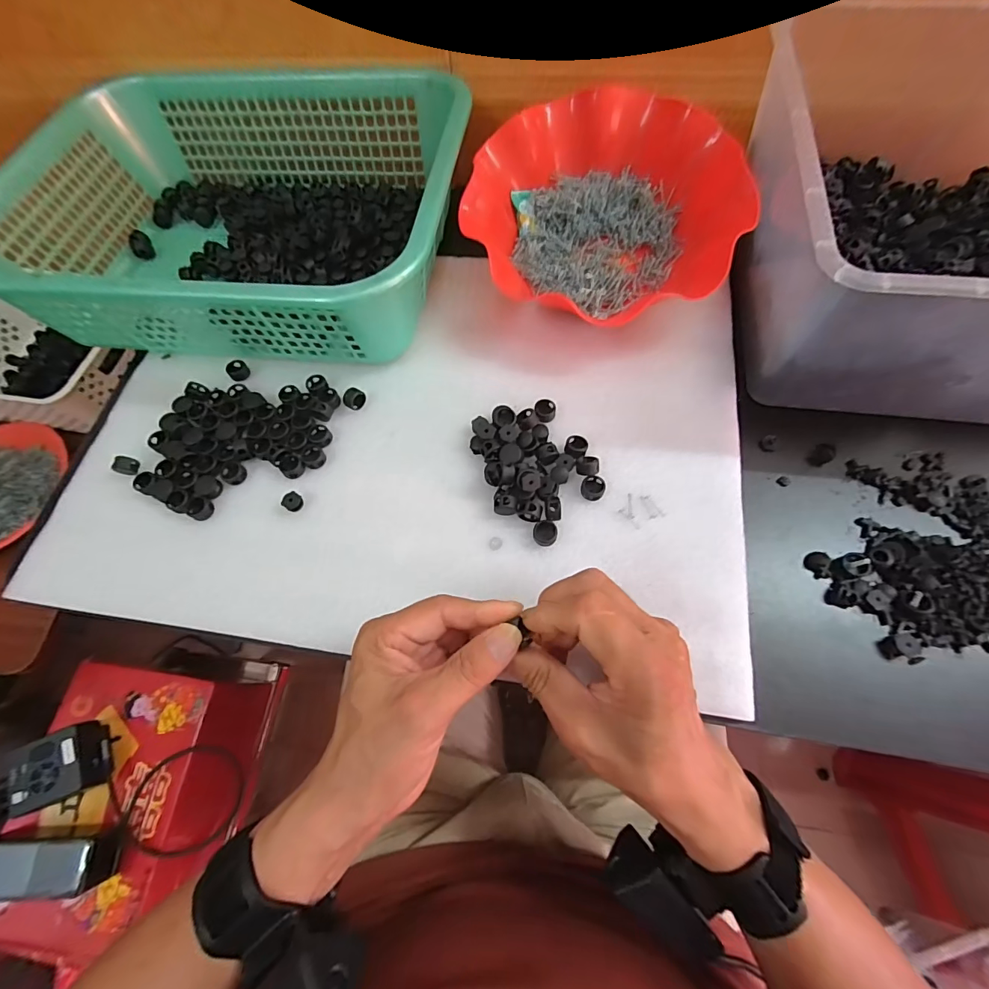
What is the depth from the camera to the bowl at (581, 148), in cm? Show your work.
Edge pixels: (459, 206), (760, 206)
Real size across the view ≈ 26.0 cm
Size in the image = 760 - 459 = 301 px
Focal length ≈ 450 px
Distance from the camera = focal length * real size / size in the image = 450 * 26.0 / 301 = 38.9 cm
